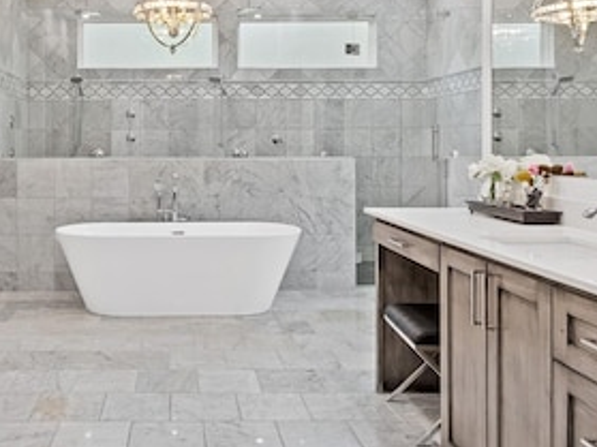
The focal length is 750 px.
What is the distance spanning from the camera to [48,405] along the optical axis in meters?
3.37

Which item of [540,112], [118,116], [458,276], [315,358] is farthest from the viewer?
[118,116]

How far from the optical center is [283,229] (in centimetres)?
576

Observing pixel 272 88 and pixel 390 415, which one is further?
pixel 272 88

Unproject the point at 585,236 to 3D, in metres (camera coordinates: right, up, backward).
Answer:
(0.97, -0.03, -2.77)

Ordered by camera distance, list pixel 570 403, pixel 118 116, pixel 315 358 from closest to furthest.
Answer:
1. pixel 570 403
2. pixel 315 358
3. pixel 118 116

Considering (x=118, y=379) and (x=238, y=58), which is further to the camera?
(x=238, y=58)

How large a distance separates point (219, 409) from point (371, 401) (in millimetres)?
709

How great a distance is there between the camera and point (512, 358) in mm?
2319

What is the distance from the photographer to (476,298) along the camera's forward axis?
2531 millimetres

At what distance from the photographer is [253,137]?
24.0ft

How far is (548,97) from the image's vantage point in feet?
10.3

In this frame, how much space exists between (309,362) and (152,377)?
880 mm

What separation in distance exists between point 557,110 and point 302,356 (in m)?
1.98

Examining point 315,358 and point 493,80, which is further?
point 315,358

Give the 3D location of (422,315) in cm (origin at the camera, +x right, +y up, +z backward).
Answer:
(51, -38, -333)

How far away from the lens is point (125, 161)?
231 inches

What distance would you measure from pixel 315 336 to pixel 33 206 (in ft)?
8.29

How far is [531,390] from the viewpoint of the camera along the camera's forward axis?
7.19 feet

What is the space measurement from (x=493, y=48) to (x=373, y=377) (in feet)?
5.64

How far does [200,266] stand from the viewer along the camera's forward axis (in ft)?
16.6

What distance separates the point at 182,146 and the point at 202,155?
209 mm

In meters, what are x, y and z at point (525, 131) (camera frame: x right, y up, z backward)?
(0.95, 0.40, -3.35)
